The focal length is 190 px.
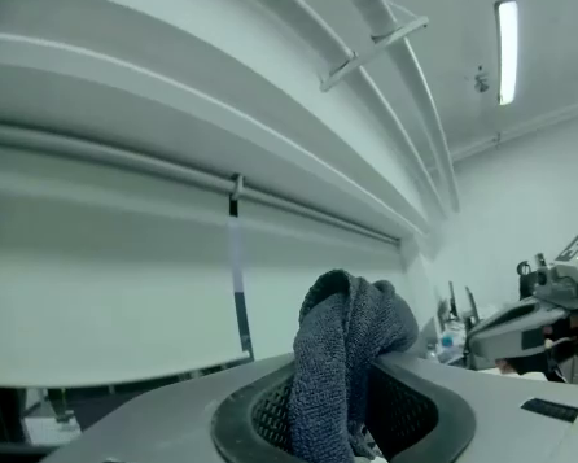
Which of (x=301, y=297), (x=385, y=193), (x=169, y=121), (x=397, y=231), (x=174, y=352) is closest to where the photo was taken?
(x=174, y=352)

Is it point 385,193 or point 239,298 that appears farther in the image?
point 385,193

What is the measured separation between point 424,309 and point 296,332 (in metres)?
1.561

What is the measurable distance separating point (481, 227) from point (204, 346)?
10.012 ft

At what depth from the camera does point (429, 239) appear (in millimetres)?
2320

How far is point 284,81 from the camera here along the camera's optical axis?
0.712 m

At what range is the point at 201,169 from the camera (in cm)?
69.5

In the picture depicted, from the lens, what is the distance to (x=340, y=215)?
1.208 m

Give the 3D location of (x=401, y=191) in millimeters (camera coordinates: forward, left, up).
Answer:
(1482, -936, 366)

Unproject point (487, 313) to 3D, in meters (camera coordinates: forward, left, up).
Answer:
(1.259, -2.027, -0.824)

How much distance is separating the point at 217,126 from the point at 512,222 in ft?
10.241

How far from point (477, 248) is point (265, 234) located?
2.693 metres

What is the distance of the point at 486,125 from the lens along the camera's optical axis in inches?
66.70

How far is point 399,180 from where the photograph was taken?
160.9cm

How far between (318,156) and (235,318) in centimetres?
83.6

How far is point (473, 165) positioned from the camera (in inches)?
78.17

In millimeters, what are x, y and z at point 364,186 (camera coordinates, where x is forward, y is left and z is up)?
(1289, -518, 328)

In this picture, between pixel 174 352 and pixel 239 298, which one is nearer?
pixel 174 352

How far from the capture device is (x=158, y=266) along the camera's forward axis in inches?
20.16

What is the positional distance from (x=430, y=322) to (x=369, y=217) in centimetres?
90.2

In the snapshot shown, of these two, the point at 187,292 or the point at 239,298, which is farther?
the point at 239,298

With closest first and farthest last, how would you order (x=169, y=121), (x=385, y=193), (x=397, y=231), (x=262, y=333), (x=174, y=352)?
(x=174, y=352) < (x=169, y=121) < (x=262, y=333) < (x=385, y=193) < (x=397, y=231)

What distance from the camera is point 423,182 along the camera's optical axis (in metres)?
1.284
